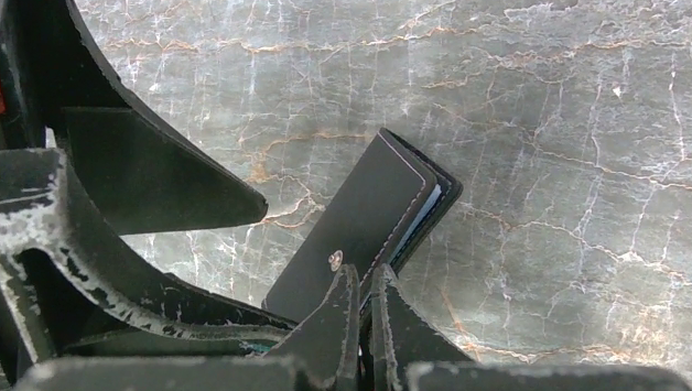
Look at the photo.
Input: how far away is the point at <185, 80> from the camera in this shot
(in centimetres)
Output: 30.6 centimetres or so.
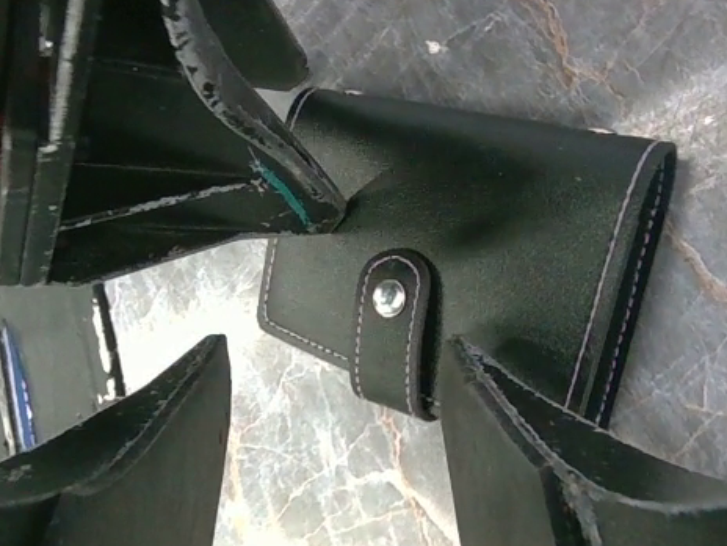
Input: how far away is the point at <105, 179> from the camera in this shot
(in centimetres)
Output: 13.7 centimetres or so.
